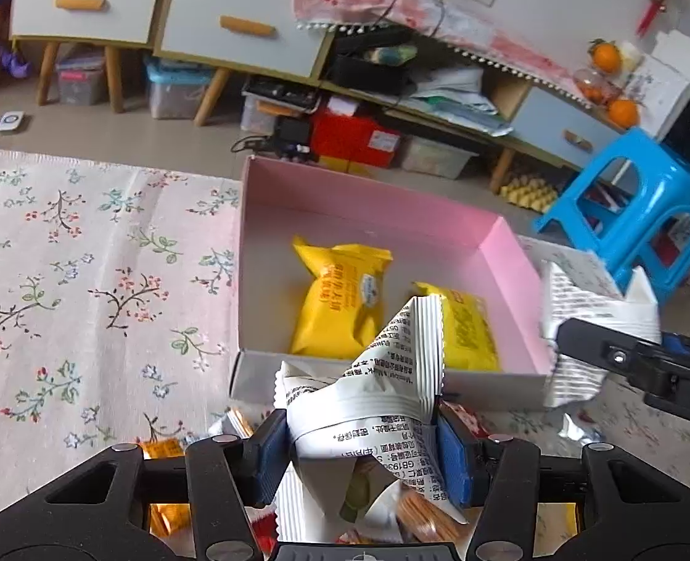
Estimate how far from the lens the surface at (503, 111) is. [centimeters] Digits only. 114.4
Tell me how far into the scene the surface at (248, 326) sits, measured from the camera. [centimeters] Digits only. 28.8
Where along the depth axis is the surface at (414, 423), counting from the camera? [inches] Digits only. 4.8
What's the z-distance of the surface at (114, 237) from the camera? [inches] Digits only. 12.0
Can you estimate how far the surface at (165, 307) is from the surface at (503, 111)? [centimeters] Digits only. 112.6
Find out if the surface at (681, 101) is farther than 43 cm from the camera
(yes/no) yes
